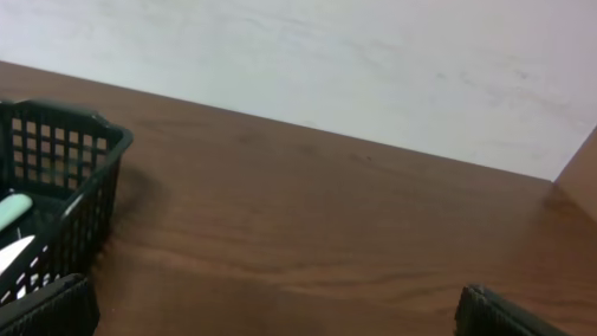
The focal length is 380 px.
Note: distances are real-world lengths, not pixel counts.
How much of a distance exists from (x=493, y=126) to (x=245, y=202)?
0.455 m

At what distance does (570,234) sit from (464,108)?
0.231 m

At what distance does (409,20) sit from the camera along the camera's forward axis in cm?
55.5

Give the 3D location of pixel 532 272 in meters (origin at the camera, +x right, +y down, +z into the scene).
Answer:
(0.261, 0.118, 0.444)

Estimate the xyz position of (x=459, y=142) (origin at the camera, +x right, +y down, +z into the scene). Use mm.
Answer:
(268, -42, 661)

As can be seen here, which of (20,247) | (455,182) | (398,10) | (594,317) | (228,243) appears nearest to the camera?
(20,247)

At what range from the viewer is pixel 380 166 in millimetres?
577

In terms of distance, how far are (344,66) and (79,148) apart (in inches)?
15.48

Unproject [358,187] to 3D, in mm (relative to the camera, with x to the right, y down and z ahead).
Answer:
(78, 26, 508)

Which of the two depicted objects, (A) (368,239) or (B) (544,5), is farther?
(B) (544,5)

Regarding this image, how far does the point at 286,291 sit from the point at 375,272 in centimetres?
9.8

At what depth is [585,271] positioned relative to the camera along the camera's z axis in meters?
0.476

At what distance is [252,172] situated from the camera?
1.546ft

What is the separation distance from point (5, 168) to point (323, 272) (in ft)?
0.971

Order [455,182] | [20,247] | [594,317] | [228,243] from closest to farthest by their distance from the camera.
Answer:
[20,247] < [228,243] < [594,317] < [455,182]

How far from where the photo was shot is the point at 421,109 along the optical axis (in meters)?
0.625

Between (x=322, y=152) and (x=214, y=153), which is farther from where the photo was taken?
(x=322, y=152)

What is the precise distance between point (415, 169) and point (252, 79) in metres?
0.285

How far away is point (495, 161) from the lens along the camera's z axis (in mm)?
683

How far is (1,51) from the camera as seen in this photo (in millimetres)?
536

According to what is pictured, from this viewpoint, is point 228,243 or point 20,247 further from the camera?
point 228,243

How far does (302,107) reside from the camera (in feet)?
2.003

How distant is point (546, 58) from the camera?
1.959 feet
